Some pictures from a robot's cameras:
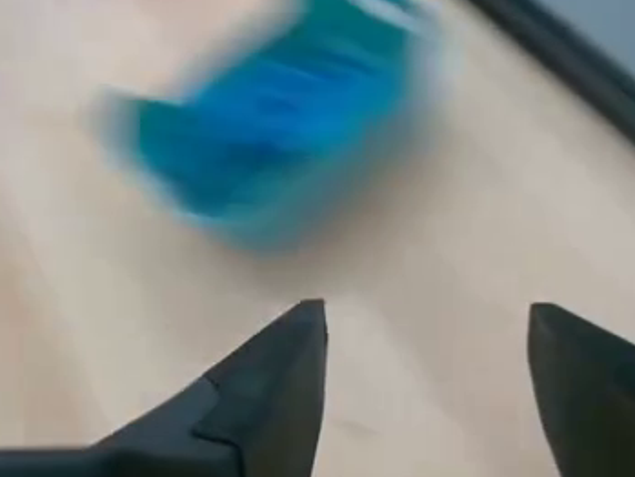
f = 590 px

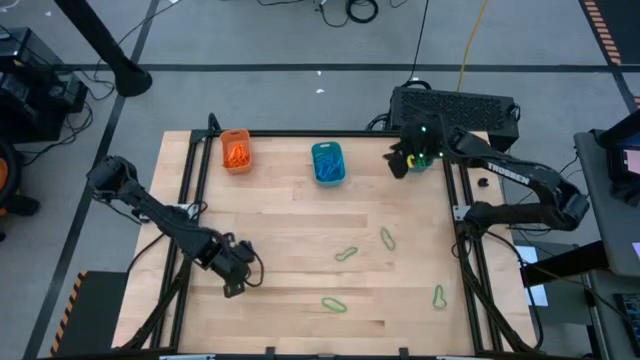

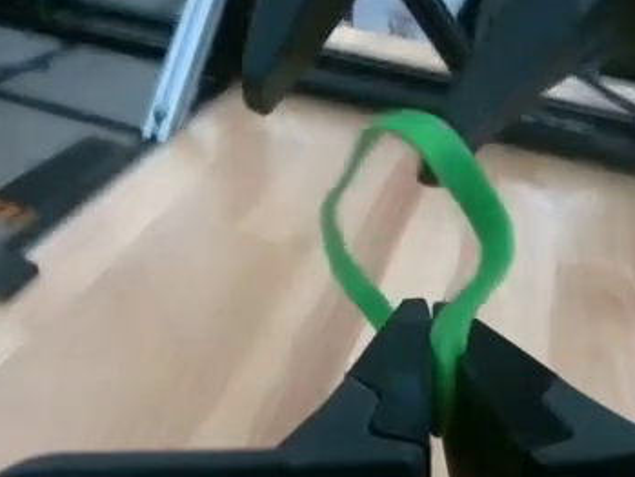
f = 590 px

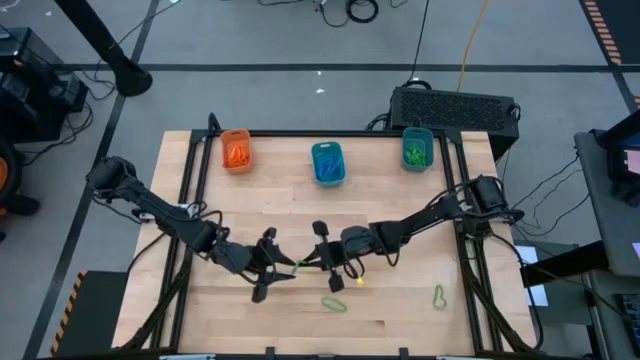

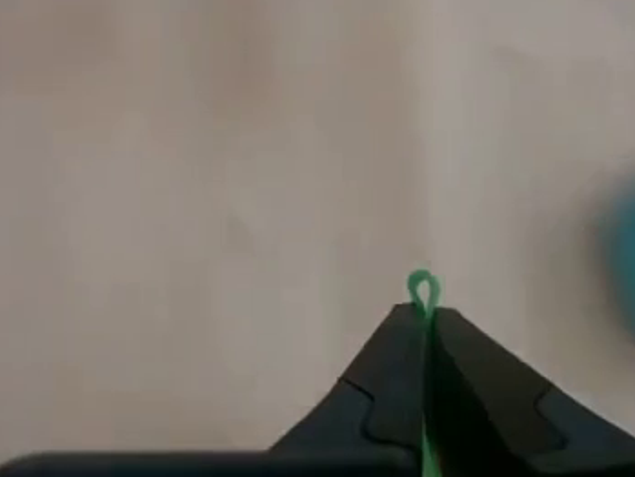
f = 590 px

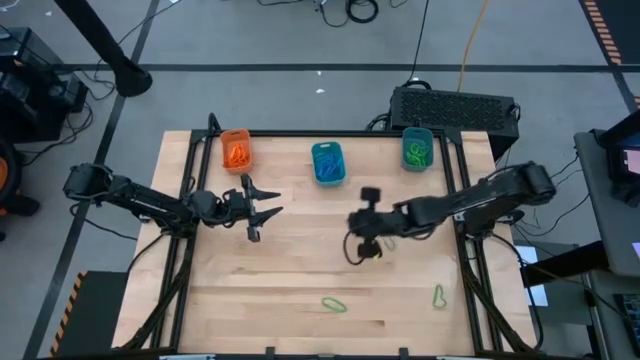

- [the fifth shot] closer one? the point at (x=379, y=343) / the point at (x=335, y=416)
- The point at (x=335, y=416).
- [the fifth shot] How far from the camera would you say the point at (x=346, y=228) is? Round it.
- About 26 cm.
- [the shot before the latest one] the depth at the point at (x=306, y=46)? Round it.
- About 28 cm.
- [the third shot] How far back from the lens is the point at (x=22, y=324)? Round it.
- About 29 cm.
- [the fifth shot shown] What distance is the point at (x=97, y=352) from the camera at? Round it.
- About 22 cm.
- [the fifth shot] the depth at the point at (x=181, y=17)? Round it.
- About 27 cm.
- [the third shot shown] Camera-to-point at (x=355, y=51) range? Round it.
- About 53 cm.
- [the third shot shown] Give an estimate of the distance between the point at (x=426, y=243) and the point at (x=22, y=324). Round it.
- About 22 cm.
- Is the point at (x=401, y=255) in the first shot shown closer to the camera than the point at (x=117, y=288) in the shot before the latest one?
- No.
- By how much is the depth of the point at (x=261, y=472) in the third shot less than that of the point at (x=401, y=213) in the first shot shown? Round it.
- 27 cm.
